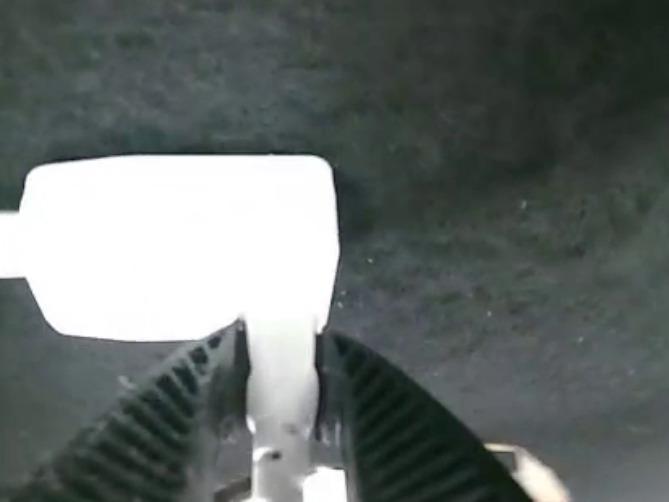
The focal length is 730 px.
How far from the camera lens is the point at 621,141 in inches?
4.63

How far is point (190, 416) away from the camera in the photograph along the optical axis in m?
0.104

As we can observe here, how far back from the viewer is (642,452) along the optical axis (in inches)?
9.18

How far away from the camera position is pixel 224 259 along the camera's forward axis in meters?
0.115

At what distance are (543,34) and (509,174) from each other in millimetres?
28

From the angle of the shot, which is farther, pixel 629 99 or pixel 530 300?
pixel 530 300

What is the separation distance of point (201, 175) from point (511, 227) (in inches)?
2.26

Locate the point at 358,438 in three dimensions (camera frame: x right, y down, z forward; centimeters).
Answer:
(0.3, 2.6, 10.2)

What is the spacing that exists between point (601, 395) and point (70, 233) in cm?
14.5

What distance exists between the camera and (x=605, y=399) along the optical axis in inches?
7.83

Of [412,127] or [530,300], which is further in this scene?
[530,300]

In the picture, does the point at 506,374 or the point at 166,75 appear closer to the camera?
the point at 166,75

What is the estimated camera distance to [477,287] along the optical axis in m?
0.150

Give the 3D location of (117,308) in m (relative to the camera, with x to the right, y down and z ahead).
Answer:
(-0.037, 0.010, 0.125)

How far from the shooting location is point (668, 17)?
9.9 centimetres

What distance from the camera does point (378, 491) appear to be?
3.61 inches
